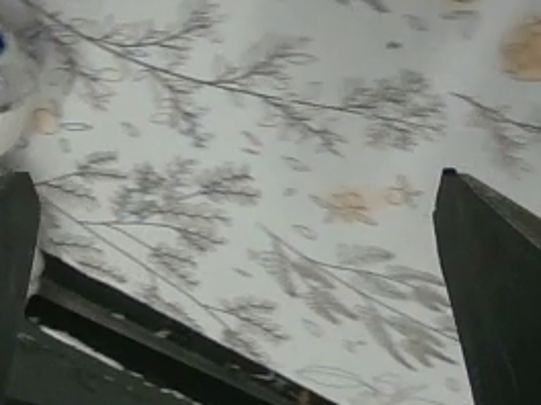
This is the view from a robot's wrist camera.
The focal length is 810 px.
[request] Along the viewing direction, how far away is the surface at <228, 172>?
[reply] I'd say 24.0cm.
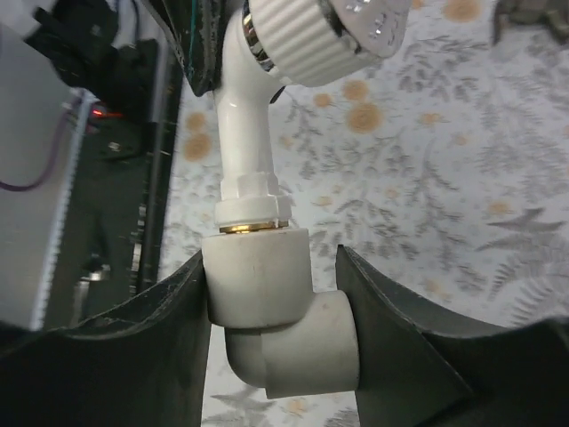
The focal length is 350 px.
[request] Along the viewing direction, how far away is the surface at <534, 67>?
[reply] I'd say 35.8cm.
